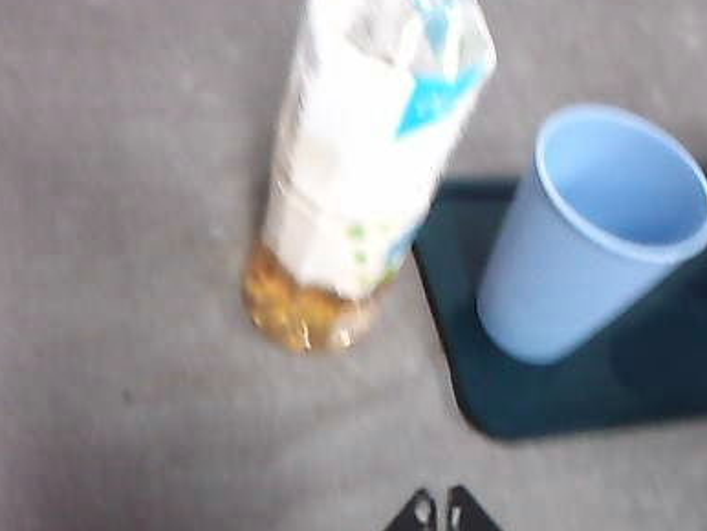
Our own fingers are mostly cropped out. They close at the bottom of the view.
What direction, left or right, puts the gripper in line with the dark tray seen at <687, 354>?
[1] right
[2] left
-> 1
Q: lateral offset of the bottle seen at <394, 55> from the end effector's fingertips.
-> 0.016 meters to the left
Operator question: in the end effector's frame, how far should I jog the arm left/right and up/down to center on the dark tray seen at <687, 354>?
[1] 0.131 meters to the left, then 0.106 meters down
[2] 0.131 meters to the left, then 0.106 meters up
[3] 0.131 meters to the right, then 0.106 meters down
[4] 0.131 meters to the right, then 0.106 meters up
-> 3
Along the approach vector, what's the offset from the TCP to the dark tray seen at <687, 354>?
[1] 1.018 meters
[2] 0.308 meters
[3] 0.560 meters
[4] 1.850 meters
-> 2
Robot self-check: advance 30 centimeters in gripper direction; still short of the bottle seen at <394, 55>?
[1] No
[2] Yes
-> 1
